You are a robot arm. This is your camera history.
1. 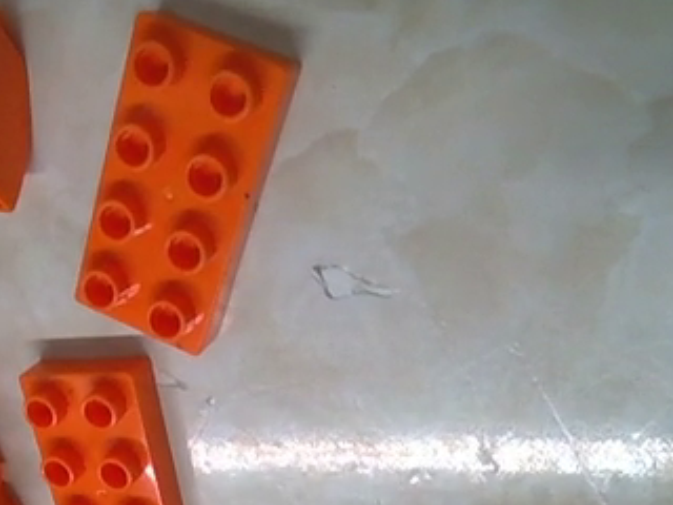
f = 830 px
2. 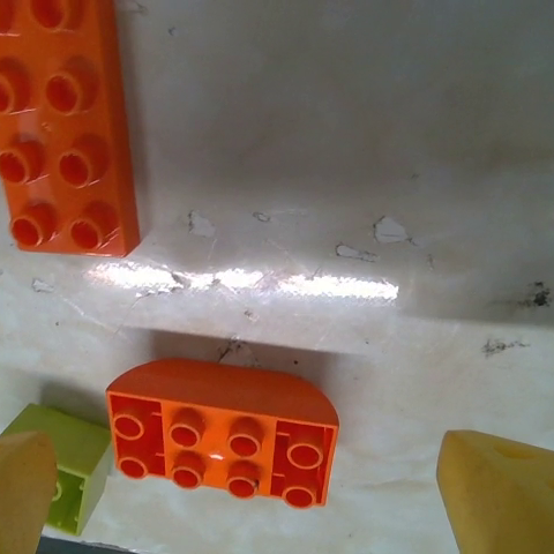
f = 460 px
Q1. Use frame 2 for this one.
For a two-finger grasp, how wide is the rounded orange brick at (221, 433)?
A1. approx. 3.6 cm

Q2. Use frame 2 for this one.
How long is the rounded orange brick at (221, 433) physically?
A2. approx. 6.3 cm

